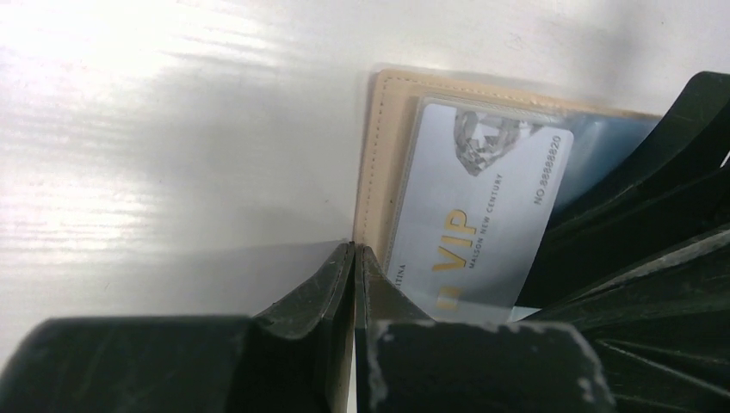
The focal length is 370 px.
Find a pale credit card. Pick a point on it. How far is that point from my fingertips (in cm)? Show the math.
Where the fingertips would meet: at (358, 252), depth ~ 14.9 cm
Pale credit card: at (490, 152), depth ~ 14.0 cm
Forward = object depth - fingertip depth = 14.0 - 14.9 = -0.9 cm
Right of the fingertips ~ 5.0 cm
Down from the fingertips ~ -3.8 cm
Straight-line distance = sqrt(forward**2 + right**2 + down**2) = sqrt((-0.9)**2 + 5.0**2 + (-3.8)**2) = 6.3 cm
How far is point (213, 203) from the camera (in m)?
0.129
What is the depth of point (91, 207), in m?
0.115
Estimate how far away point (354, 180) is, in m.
0.148
